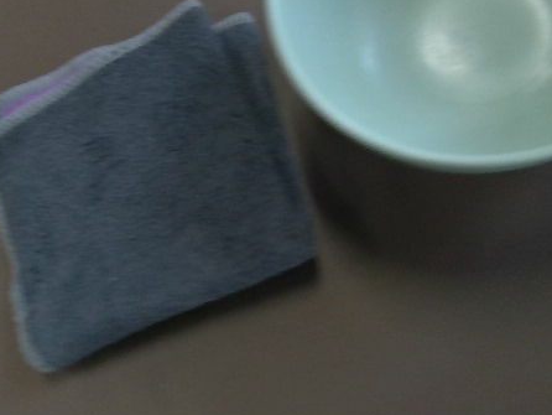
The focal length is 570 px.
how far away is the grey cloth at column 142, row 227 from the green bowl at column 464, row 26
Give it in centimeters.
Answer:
14.8 centimeters
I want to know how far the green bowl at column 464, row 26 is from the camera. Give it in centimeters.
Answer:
21.8 centimeters
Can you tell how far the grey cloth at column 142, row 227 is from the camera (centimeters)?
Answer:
23.2 centimeters
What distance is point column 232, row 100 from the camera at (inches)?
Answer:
9.2 inches
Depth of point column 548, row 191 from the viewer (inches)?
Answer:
7.7 inches
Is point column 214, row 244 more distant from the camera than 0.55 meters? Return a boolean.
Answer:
false
